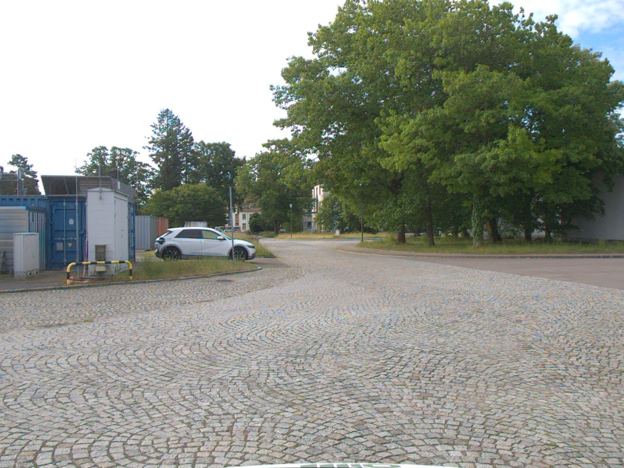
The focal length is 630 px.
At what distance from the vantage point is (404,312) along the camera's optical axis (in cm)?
1129

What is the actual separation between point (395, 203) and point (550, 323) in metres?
31.4

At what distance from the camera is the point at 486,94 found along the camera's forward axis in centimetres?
3087

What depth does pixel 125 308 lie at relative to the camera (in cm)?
1403

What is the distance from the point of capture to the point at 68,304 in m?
15.0

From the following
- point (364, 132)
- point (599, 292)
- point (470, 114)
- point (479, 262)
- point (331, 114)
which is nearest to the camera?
point (599, 292)

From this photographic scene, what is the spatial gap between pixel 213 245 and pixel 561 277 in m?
15.6

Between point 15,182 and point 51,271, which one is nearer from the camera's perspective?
point 51,271

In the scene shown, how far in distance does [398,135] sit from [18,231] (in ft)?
64.1

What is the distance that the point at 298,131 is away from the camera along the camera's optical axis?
151 feet

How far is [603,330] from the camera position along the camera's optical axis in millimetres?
9493

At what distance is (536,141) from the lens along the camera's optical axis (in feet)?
116

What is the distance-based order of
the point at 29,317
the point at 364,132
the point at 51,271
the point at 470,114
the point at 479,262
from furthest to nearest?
the point at 364,132 > the point at 470,114 > the point at 479,262 > the point at 51,271 > the point at 29,317

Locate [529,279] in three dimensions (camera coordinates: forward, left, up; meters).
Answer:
(17.81, -6.18, -1.22)

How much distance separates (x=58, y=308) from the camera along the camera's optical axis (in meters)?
14.1

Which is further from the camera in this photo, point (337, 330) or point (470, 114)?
point (470, 114)

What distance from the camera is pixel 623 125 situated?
44.2 m

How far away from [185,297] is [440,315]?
7551 millimetres

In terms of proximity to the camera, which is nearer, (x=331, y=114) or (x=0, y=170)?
(x=0, y=170)

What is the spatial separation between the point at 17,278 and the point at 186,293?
5.78 m

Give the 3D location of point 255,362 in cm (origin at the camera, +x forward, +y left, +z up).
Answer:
(729, 65, -142)

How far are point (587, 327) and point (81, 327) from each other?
842cm

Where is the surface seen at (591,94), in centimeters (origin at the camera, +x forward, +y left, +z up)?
(3393, -1510, 720)
